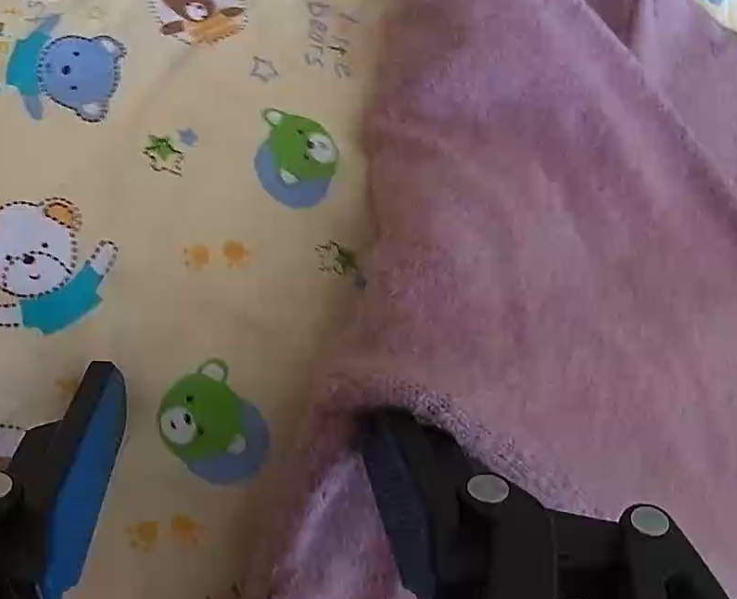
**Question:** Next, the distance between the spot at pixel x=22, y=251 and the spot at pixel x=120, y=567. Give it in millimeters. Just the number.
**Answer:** 96

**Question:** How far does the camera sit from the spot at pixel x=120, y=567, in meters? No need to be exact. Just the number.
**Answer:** 0.14

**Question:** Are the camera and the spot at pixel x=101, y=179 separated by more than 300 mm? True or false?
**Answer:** false

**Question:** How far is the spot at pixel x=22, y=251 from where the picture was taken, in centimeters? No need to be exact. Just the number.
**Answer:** 14

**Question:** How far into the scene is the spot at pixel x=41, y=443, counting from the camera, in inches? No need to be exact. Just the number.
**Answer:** 3

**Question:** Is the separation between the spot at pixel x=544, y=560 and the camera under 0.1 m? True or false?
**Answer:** true

